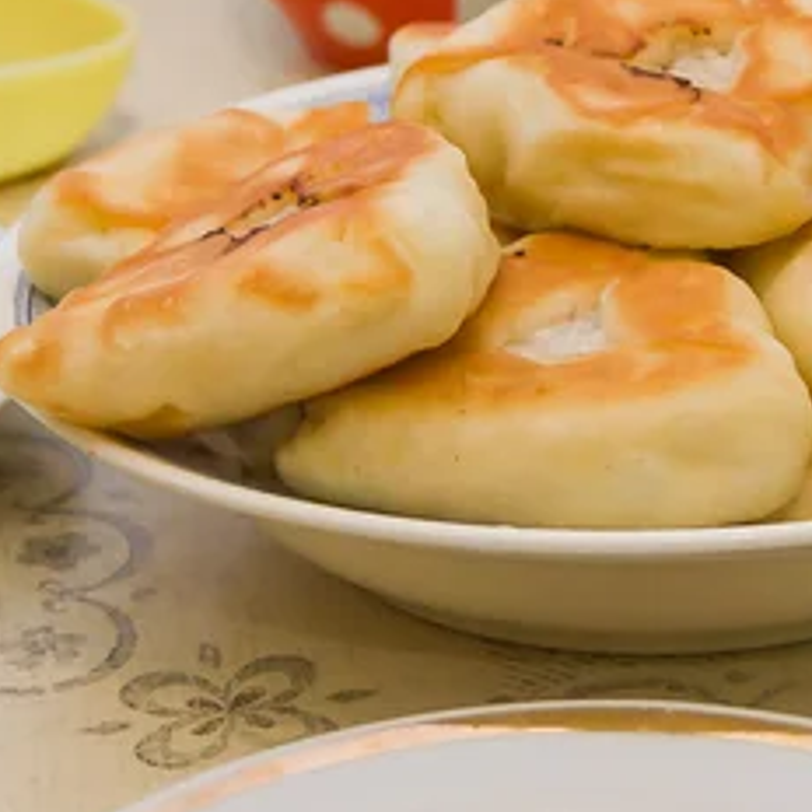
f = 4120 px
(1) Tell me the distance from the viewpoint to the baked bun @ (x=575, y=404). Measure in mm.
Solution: ~701 millimetres.
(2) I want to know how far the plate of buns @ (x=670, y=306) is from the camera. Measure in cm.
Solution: ~72.3 centimetres.
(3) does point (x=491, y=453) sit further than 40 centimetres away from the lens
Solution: Yep.
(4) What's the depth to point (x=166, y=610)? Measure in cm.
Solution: ~76.8 centimetres.
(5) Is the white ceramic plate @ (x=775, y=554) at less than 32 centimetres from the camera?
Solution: Nope.
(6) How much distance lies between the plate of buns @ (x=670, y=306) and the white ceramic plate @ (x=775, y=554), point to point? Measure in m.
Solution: ~0.052 metres.
